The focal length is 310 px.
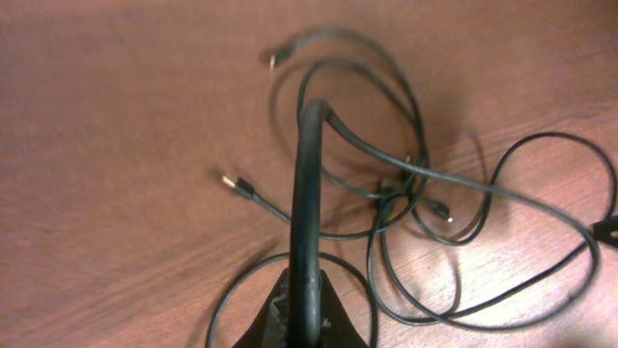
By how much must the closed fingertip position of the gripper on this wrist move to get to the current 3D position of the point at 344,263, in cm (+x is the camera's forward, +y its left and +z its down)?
(22.1, -3.6, 5.6)

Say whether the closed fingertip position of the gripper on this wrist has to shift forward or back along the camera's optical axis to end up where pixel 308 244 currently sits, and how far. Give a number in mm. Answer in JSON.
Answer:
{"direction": "back", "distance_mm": 23}

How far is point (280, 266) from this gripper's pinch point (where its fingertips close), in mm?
211

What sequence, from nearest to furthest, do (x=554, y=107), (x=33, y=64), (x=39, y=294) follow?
1. (x=39, y=294)
2. (x=33, y=64)
3. (x=554, y=107)

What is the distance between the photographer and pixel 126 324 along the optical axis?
0.253m

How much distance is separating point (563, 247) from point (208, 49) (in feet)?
1.636

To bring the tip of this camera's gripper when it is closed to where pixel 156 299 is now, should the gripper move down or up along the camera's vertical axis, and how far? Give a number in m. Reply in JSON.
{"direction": "down", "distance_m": 0.072}

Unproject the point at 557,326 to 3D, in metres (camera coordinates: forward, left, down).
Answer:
(0.383, -0.306, 0.187)

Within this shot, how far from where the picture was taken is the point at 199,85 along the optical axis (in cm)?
30.6

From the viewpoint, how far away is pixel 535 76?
450mm

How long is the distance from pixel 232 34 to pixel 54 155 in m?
0.197

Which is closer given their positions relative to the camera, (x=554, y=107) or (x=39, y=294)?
(x=39, y=294)

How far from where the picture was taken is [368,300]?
31.7 centimetres

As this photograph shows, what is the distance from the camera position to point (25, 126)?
0.258 metres

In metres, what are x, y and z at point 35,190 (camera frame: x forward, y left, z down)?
(0.252, 0.223, 0.013)

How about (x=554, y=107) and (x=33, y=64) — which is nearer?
(x=33, y=64)

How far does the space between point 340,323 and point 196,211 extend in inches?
9.73

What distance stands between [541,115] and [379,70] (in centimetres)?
25.8

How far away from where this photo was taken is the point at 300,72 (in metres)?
0.340

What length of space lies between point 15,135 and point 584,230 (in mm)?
645

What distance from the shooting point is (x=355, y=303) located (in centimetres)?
31.3

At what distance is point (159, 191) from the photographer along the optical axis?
0.915 feet

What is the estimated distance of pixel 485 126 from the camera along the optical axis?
1.327 ft

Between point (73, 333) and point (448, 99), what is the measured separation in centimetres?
44.8

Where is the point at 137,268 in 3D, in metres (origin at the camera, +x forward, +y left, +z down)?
(0.263, 0.146, 0.079)

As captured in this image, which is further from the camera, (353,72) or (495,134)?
(495,134)

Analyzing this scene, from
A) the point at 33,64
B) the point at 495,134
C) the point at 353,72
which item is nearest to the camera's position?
the point at 33,64
